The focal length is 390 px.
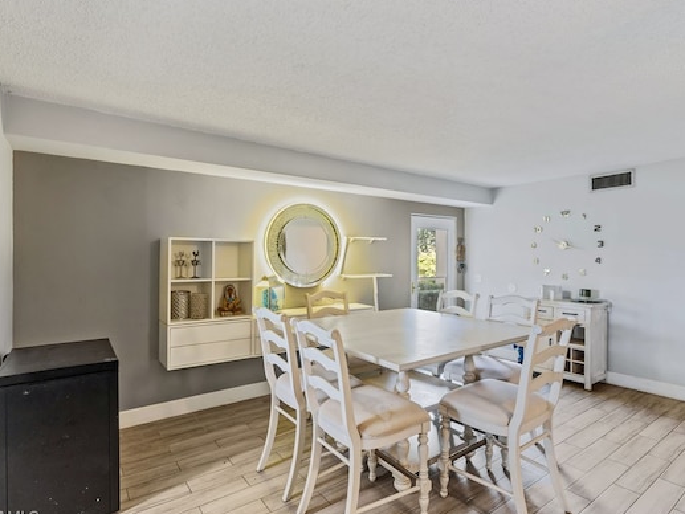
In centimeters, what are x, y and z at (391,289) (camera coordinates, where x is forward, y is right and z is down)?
(504, 64, 41)

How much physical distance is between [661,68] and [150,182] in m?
3.56

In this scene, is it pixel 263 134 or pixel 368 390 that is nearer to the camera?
pixel 368 390

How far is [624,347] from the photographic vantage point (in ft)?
12.9

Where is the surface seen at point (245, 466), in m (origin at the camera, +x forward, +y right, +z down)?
(2.67, -0.62, 1.38)

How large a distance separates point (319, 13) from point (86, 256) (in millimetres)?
2662

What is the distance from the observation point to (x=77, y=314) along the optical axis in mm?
3155

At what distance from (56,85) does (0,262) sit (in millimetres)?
1049

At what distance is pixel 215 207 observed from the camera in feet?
12.2

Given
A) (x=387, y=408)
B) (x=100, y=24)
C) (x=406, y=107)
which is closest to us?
(x=100, y=24)

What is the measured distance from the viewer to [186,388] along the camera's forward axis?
3.60 meters

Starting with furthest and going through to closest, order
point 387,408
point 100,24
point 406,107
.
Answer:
point 406,107
point 387,408
point 100,24

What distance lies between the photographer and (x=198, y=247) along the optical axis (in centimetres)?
367

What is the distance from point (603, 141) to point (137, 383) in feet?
14.1

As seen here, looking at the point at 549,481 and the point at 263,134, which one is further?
the point at 263,134

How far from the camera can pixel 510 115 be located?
253 centimetres

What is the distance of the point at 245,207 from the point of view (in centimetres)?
388

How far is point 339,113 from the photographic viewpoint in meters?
2.59

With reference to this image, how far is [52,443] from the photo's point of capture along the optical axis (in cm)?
209

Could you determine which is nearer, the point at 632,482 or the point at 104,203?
the point at 632,482

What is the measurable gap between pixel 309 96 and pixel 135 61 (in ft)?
2.89

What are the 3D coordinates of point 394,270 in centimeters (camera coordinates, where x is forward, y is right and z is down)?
(504, 68, 18)

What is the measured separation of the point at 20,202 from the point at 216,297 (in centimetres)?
155
